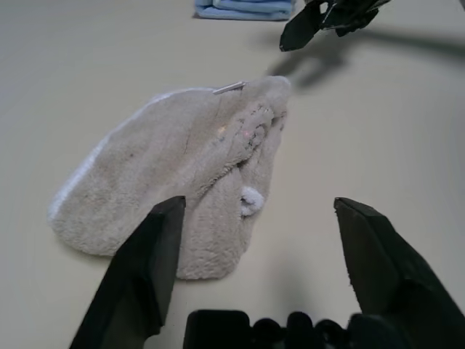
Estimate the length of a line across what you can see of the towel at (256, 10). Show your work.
Actual size ≈ 16.4 cm
Edge pixels: (195, 10), (293, 10)
Apparent size = 293 - 195 = 98 px
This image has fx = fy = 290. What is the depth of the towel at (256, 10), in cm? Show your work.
Distance = focal length · actual size / apparent size = 290 · 16.4 / 98 = 48.5 cm
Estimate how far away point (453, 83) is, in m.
0.320
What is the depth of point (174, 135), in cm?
21.7
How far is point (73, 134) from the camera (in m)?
0.285
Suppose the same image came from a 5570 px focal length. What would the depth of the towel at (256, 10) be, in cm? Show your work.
Distance = focal length · actual size / apparent size = 5570 · 16.4 / 98 = 932.1 cm
